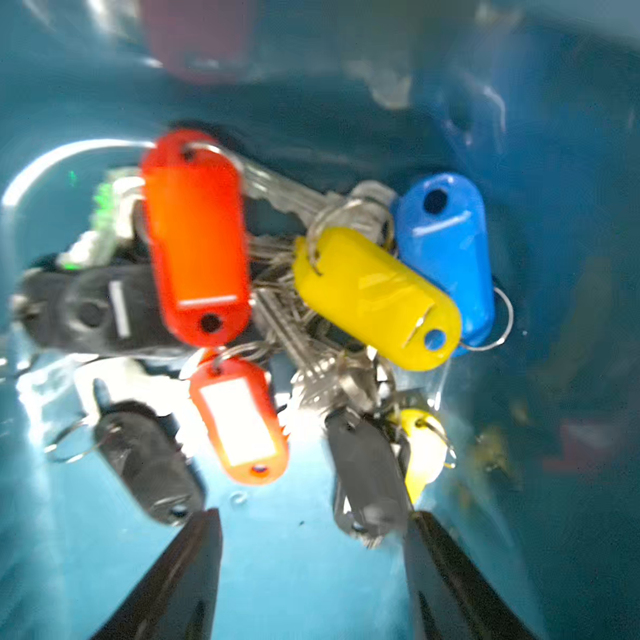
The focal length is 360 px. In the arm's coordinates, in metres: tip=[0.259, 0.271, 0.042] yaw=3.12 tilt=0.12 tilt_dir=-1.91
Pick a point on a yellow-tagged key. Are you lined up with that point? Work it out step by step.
Yellow-tagged key: pixel (378, 301)
Going straight down, the gripper lands at: (322, 450)
Offset right in the image ≈ 0.014 m
Offset up in the image ≈ 0.053 m
Image right, in the arm's axes = (cos(yaw), sin(yaw)) = (cos(3.12), sin(3.12)) = (-1.000, 0.022)
Image up, in the arm's axes = (-sin(yaw), cos(yaw)) = (-0.022, -1.000)
Move = offset right × image right + offset up × image up = 0.014 × (-1.000, 0.022) + 0.053 × (-0.022, -1.000) = (-0.015, -0.053) m
Target = tip + move = (0.259, 0.271) + (-0.015, -0.053) = (0.244, 0.218) m
Length of the move = √((-0.015)² + (-0.053)²) = 0.055 m
Lined up (within 0.02 m)? 0.055 ≥ 0.02, so no
